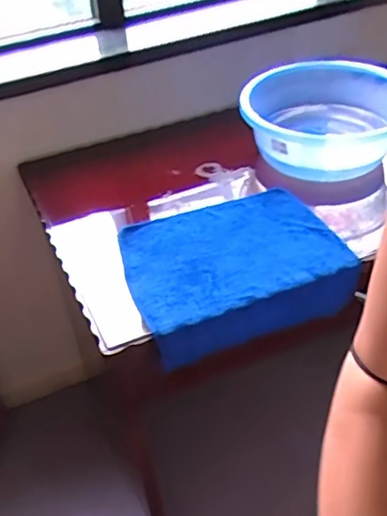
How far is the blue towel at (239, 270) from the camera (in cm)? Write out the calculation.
Edge pixels: (135, 306), (337, 235)
Real size ≈ 36.9 cm
Apparent size = √((337 - 135)² + (306 - 235)²) = 214 px
Focal length ≈ 540 px
Depth = focal length × real size / apparent size = 540 × 36.9 / 214 = 93.1 cm
